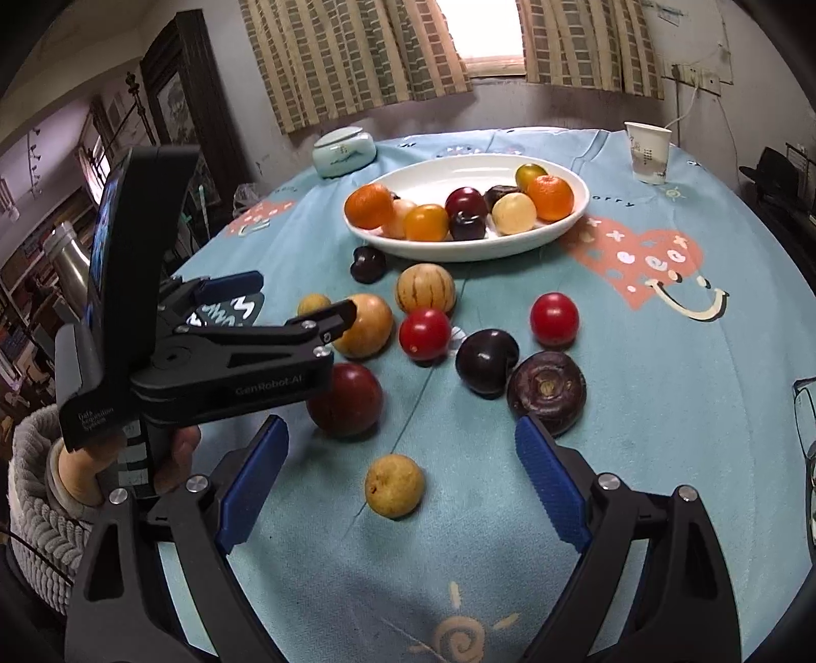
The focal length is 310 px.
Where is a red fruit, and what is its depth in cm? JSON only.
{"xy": [554, 314], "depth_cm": 16.2}
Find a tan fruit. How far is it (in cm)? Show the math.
Pixel: (426, 284)
Opposite edges: (395, 288), (455, 288)
Apparent span = 455 − 395 = 60 px
True span ≈ 3.9 cm
Depth = focal length × true span ÷ apparent span = 310 × 3.9 ÷ 60 = 20.1 cm
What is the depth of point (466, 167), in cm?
37.5
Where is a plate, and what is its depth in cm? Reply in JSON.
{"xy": [423, 182], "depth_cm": 38.2}
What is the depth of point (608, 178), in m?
0.32
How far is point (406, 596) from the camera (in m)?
0.10
